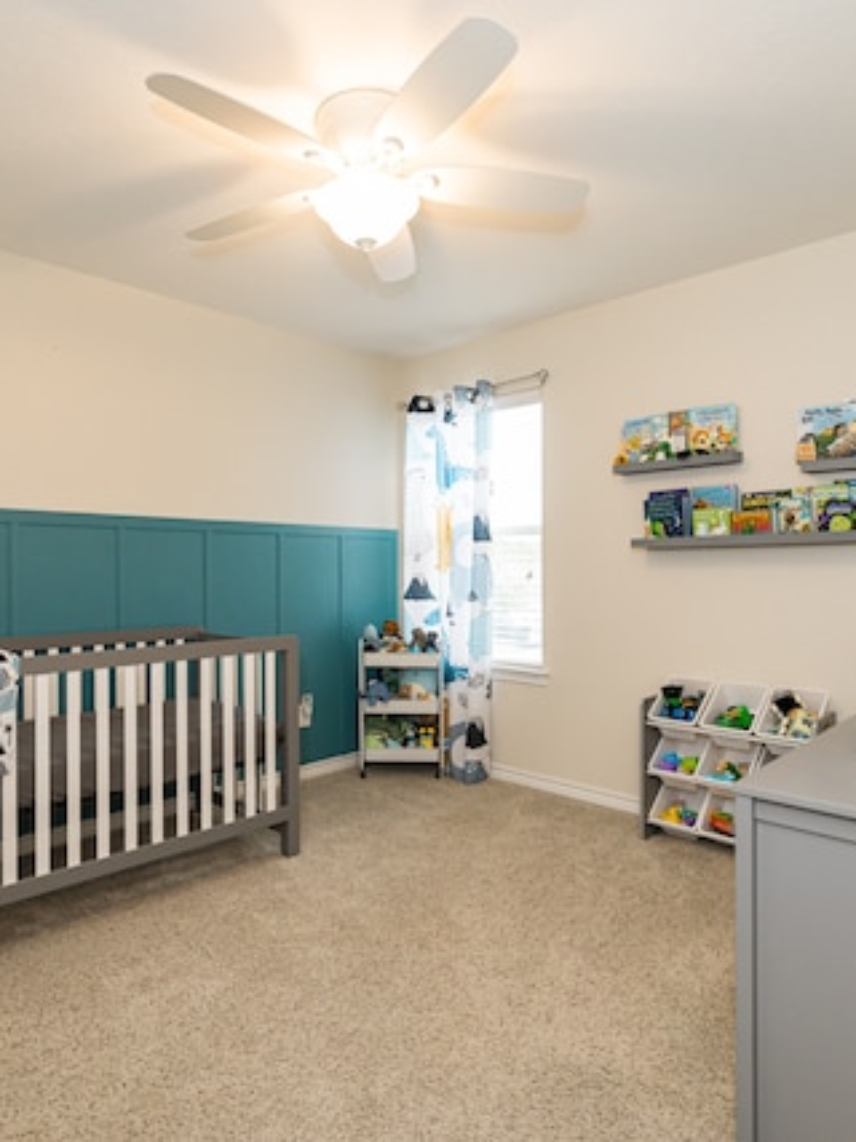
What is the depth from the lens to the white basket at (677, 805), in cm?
289.8
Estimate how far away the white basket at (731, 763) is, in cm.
281.1
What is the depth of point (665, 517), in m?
3.049
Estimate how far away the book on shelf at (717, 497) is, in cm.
295.1
